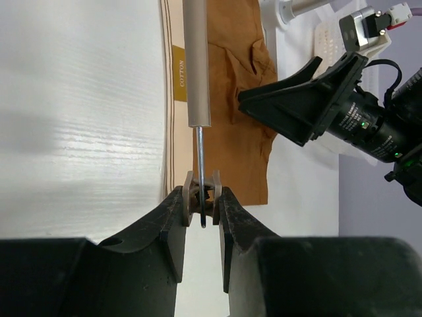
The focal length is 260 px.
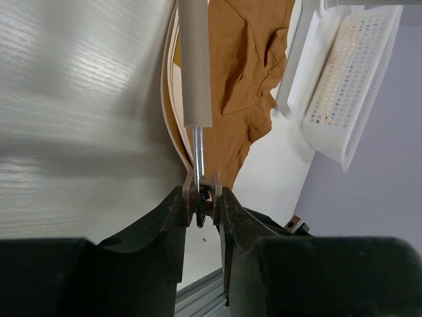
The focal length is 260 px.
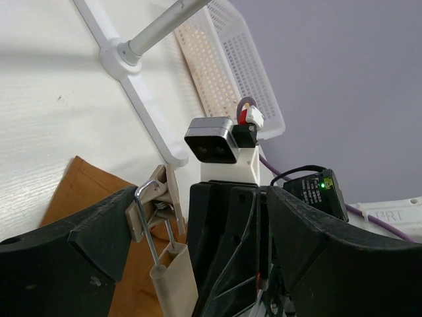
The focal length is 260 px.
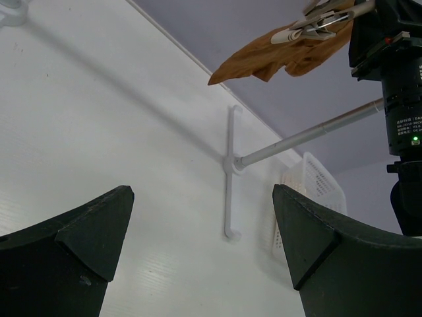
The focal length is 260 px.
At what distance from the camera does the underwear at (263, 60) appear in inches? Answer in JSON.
{"answer_in": 15.0}

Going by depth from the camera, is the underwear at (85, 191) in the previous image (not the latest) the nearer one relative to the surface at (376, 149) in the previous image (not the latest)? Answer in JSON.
{"answer": true}

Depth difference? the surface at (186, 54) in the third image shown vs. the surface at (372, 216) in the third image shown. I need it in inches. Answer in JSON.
{"answer_in": 9.8}

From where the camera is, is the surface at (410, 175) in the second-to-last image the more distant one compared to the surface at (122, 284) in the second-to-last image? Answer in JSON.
{"answer": true}

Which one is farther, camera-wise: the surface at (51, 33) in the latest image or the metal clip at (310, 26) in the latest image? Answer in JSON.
{"answer": "surface at (51, 33) in the latest image"}

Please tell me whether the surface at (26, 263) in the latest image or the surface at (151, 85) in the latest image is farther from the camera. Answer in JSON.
{"answer": "surface at (151, 85) in the latest image"}

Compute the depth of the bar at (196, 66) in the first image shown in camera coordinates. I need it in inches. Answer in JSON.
{"answer_in": 4.6}

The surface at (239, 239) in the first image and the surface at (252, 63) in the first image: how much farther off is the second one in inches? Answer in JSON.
{"answer_in": 12.6}

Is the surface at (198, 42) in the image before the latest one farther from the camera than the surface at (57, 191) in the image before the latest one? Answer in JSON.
{"answer": true}

